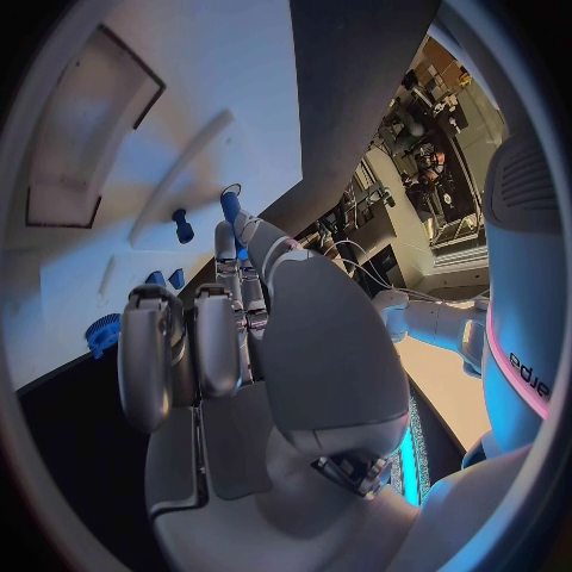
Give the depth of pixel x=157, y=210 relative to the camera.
90 millimetres
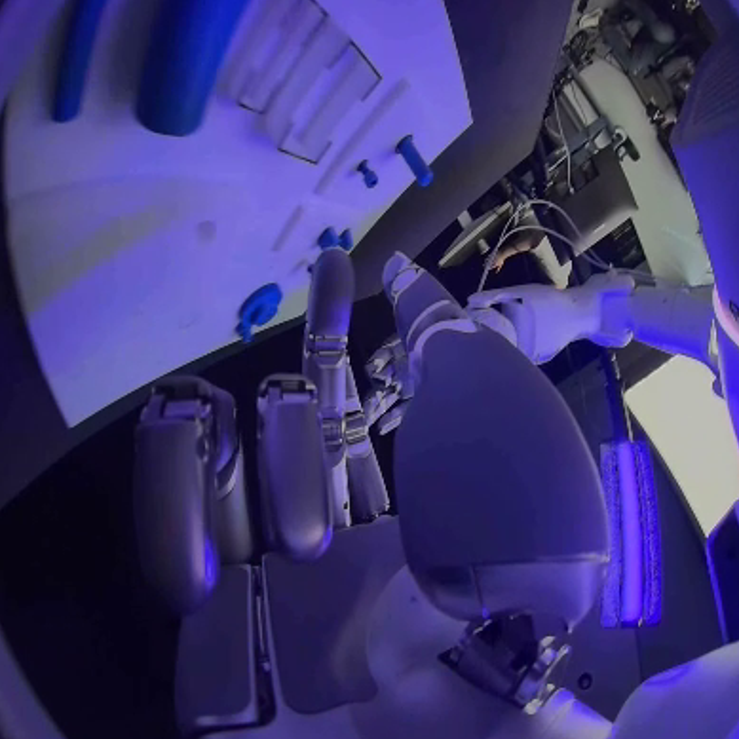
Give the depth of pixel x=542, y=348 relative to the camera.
327 millimetres
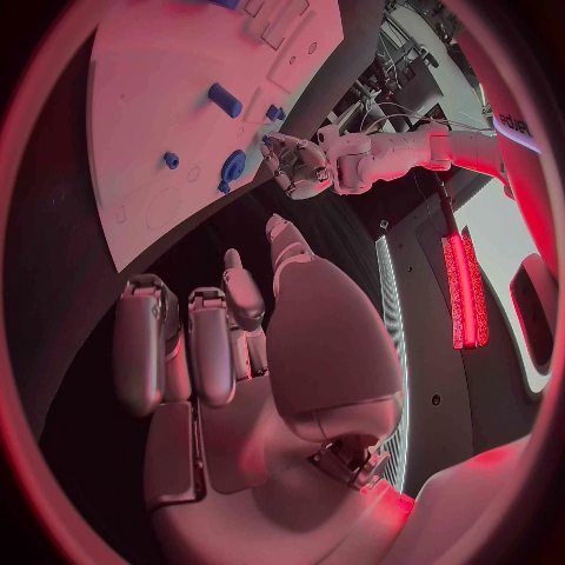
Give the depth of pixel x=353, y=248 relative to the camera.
2020 millimetres
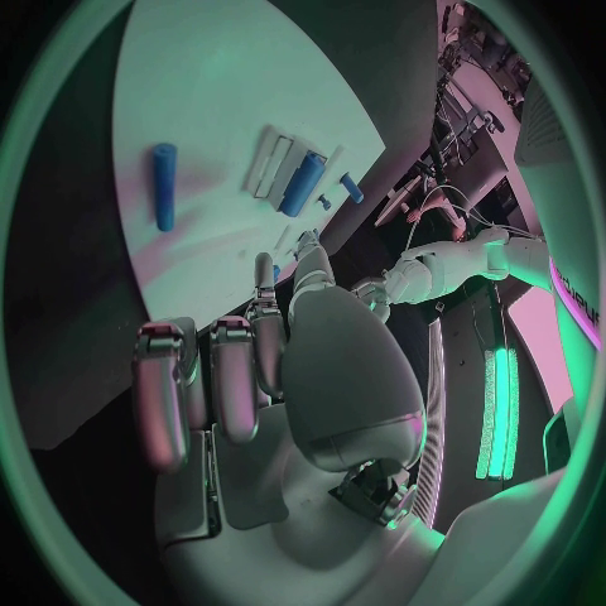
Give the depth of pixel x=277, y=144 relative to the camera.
111 millimetres
